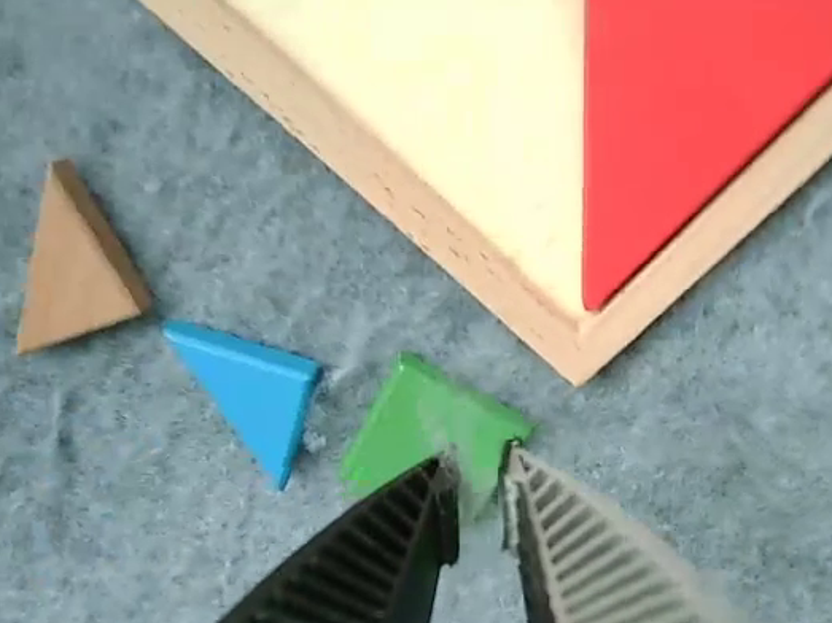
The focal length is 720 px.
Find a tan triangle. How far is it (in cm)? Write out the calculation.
Location: (86, 286)
Endpoints: (43, 196), (87, 332)
Apparent size = sqrt((87 - 43)^2 + (332 - 196)^2) = 143 px
Physical size ≈ 3.0 cm
Distance from the camera = focal length * physical size / apparent size = 720 * 3.0 / 143 = 15.1 cm
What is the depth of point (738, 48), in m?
0.13
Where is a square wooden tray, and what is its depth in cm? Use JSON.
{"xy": [578, 340], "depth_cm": 16.0}
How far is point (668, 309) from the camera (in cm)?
16.6
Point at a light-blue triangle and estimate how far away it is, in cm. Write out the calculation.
Location: (260, 385)
Endpoints: (220, 409), (294, 354)
Apparent size = sqrt((294 - 220)^2 + (409 - 354)^2) = 92 px
Physical size ≈ 2.2 cm
Distance from the camera = focal length * physical size / apparent size = 720 * 2.2 / 92 = 17.2 cm
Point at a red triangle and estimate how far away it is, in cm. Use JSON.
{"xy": [700, 72], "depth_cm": 13.5}
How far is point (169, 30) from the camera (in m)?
0.14
